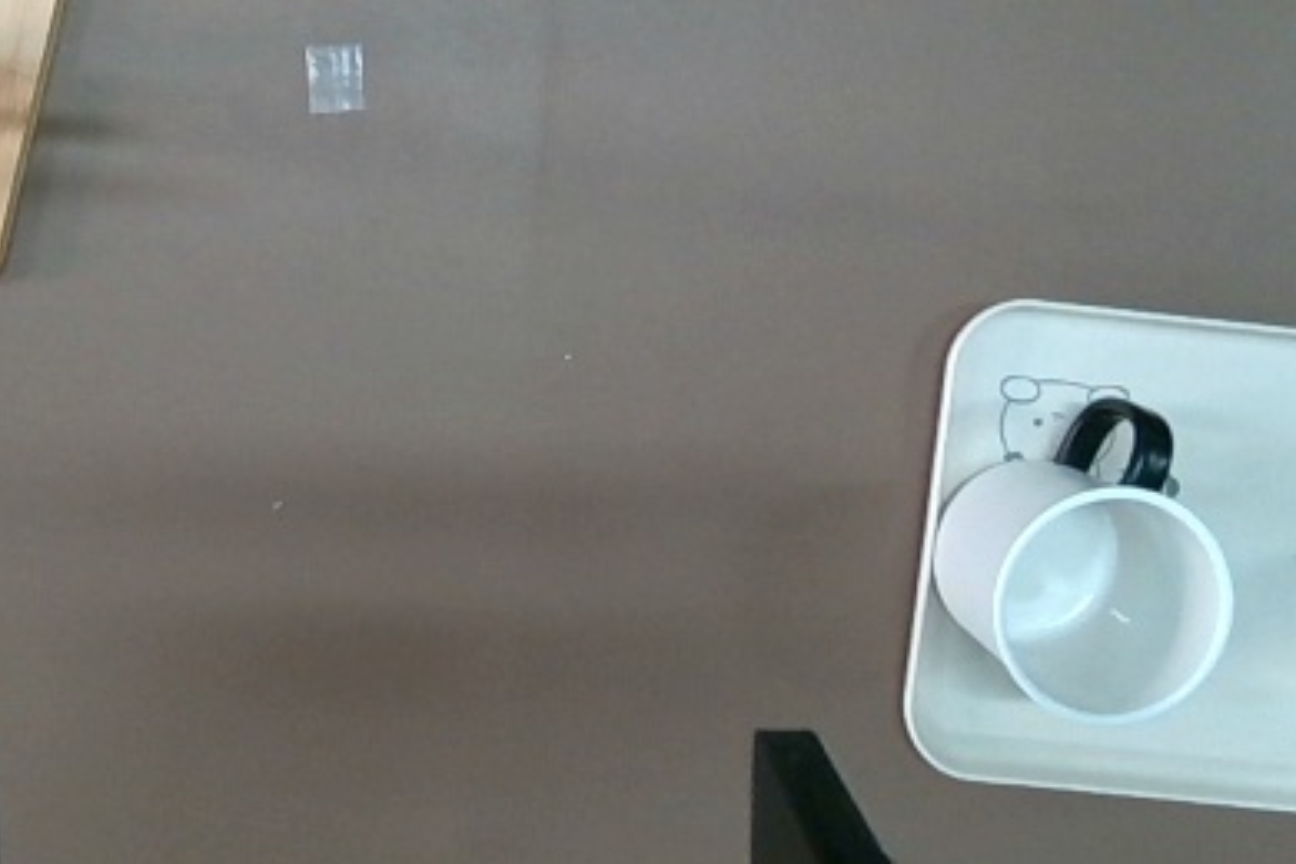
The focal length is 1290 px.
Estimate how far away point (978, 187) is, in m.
0.576
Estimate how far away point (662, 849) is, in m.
0.590
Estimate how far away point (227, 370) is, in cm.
57.9
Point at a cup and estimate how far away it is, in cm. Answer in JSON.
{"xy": [1091, 583], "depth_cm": 58.2}
